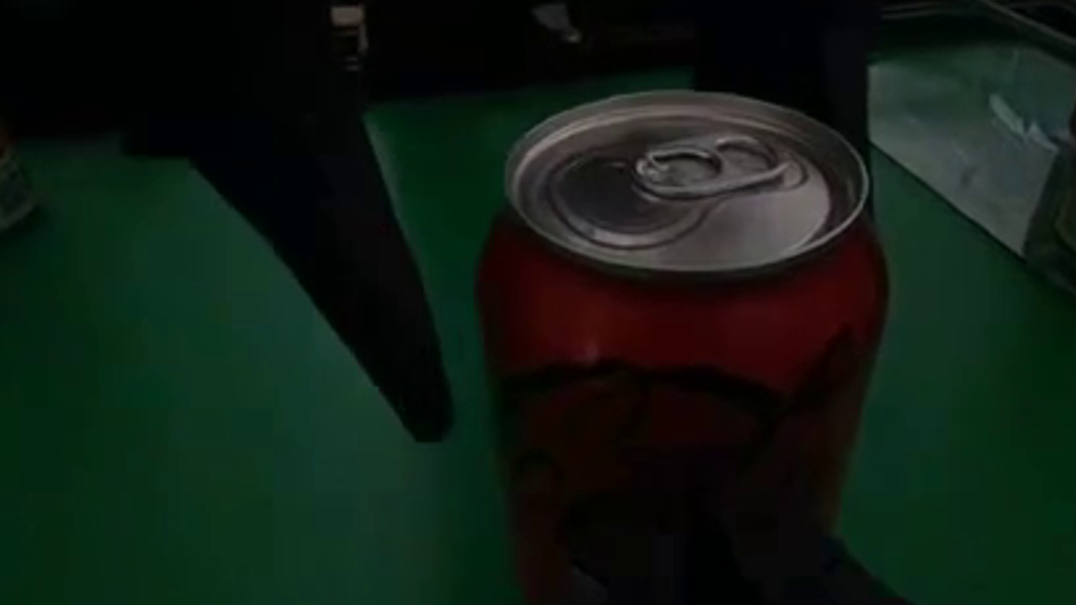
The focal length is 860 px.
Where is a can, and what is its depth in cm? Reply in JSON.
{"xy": [682, 264], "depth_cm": 11.2}
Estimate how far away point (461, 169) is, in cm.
39.6
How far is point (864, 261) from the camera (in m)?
0.12
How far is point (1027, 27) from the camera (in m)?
0.49
